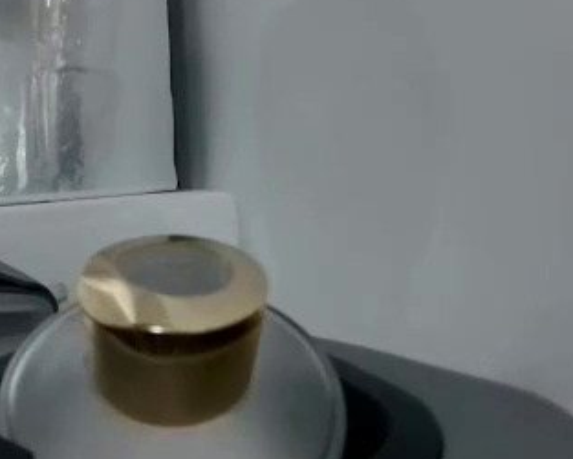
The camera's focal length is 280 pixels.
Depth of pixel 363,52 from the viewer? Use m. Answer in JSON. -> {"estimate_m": 0.242}
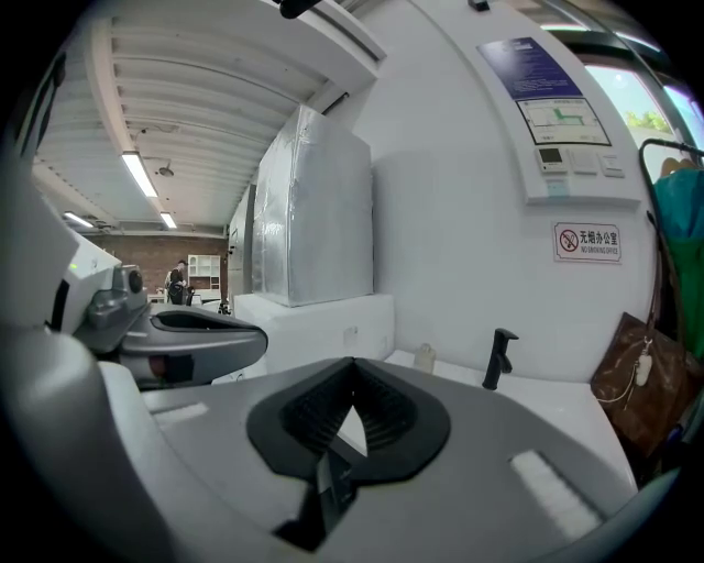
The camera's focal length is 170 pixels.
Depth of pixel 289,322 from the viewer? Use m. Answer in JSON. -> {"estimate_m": 0.351}
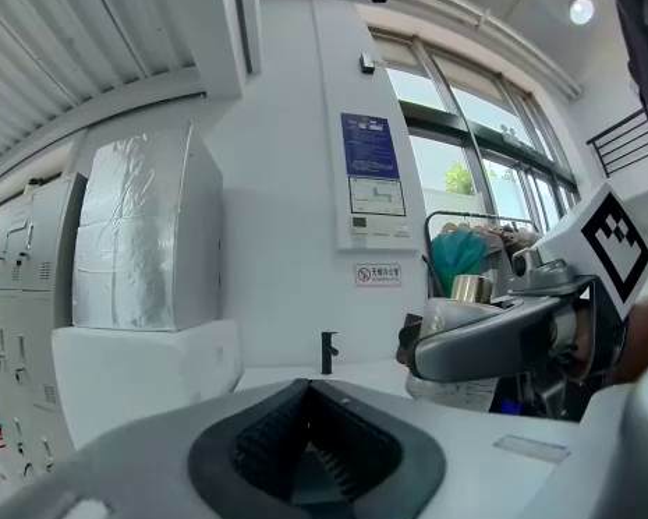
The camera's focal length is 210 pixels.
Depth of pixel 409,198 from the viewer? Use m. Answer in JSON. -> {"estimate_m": 1.102}
